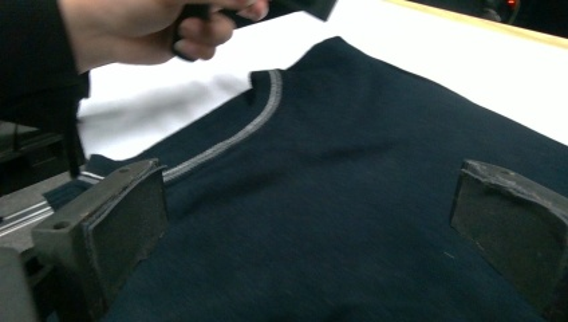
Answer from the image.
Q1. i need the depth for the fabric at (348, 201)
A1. Approximately 187 millimeters

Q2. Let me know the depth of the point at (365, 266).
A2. Approximately 155 millimeters

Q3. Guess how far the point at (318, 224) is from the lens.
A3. Approximately 175 millimeters

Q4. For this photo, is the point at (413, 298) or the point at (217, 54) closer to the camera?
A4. The point at (413, 298)

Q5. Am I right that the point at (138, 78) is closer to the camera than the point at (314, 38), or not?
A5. Yes

